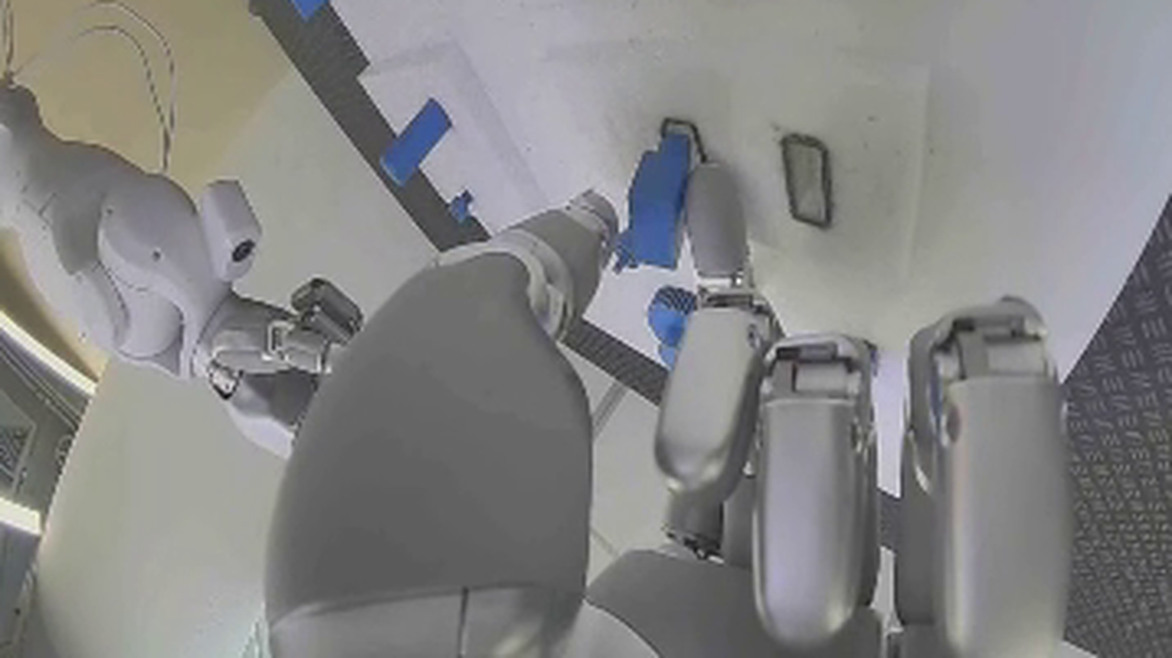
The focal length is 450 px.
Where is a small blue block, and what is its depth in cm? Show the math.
Location: (430, 126)
Edges: (387, 175), (443, 111)
Span in the image = sqrt((443 - 387)^2 + (175 - 111)^2) = 85 px
Physical span ≈ 3.6 cm
Depth = focal length * physical span / span in the image = 450 * 3.6 / 85 = 19.1 cm
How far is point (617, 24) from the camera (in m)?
0.111
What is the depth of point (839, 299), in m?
0.129
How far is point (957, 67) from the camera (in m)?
0.066
